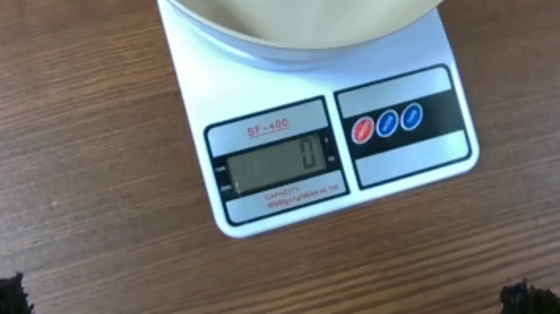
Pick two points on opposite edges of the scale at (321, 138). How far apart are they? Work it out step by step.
Actual size ≈ 15.0 cm
Edge pixels: (189, 120), (450, 50)
Size in pixels = sqrt((450 - 189)^2 + (120 - 50)^2) = 270 px
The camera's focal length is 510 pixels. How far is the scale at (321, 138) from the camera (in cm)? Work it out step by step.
Distance from the camera = focal length * actual size / size in pixels = 510 * 15.0 / 270 = 28.3 cm
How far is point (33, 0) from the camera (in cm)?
30.0
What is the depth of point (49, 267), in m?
0.276
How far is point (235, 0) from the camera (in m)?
0.270
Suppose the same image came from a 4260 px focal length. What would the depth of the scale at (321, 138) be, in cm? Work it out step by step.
Distance from the camera = focal length * actual size / size in pixels = 4260 * 15.0 / 270 = 236.7 cm
